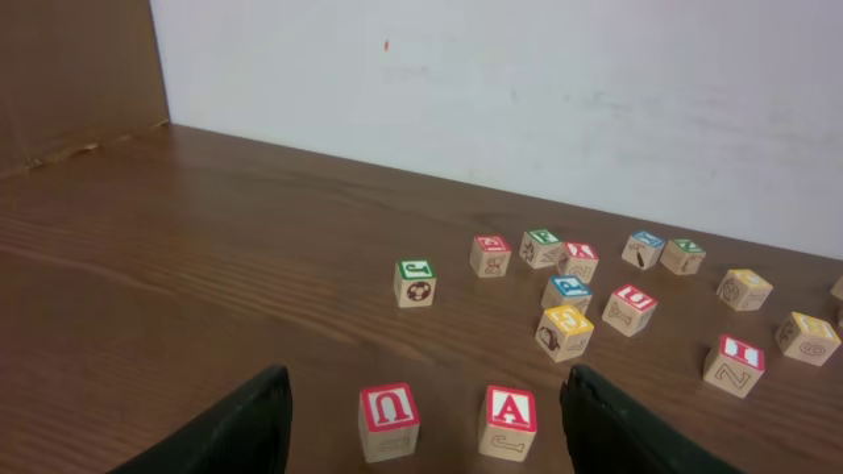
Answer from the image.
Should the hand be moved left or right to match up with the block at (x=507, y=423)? Right.
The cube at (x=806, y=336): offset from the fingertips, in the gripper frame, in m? Right: 0.333 metres, down: 0.167 metres, forward: 0.223 metres.
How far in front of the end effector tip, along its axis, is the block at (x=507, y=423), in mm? 107 millimetres.
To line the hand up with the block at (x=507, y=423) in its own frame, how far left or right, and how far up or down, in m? Right: 0.050 metres, down: 0.137 metres.
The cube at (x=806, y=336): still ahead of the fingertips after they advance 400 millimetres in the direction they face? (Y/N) N.
